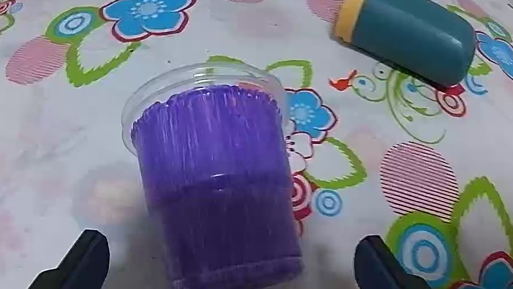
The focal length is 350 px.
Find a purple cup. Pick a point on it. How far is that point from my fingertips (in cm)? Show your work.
Where the fingertips would meet: pixel (228, 230), depth: about 13.1 cm
Purple cup: pixel (202, 128), depth: about 12.2 cm
Forward = object depth - fingertip depth = 12.2 - 13.1 = -0.9 cm
Right of the fingertips: about -0.9 cm
Down from the fingertips: about -3.8 cm
Straight-line distance = sqrt(forward^2 + right^2 + down^2) = sqrt((-0.9)^2 + (-0.9)^2 + (-3.8)^2) = 4.0 cm
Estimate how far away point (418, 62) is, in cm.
23.7
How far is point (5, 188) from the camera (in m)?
0.178
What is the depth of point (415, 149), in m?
0.209
